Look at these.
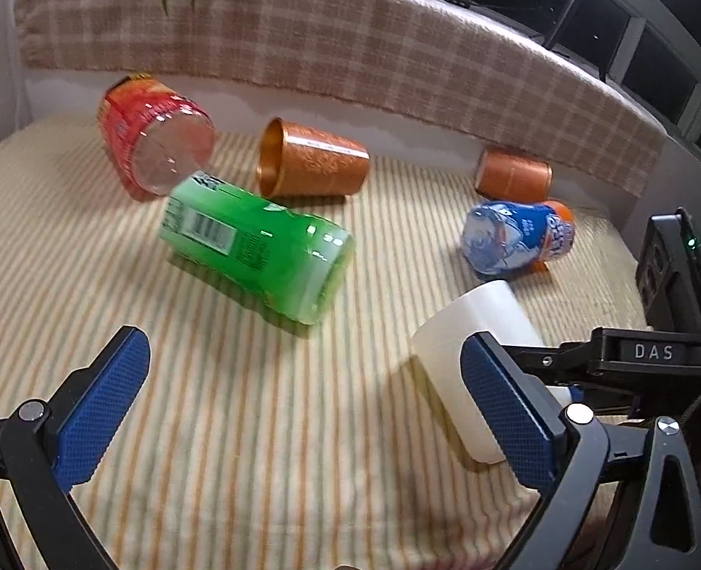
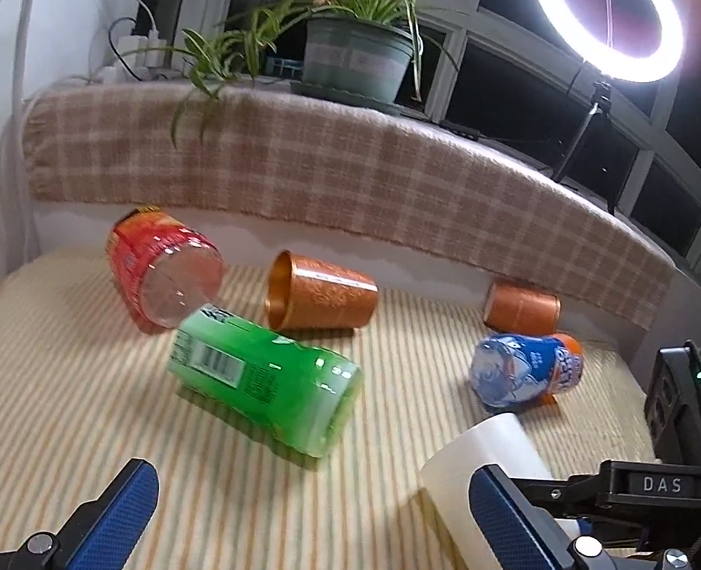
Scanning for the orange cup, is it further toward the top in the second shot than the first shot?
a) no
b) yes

a) no

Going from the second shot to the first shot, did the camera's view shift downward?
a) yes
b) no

a) yes

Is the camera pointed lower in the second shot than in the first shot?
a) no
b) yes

a) no

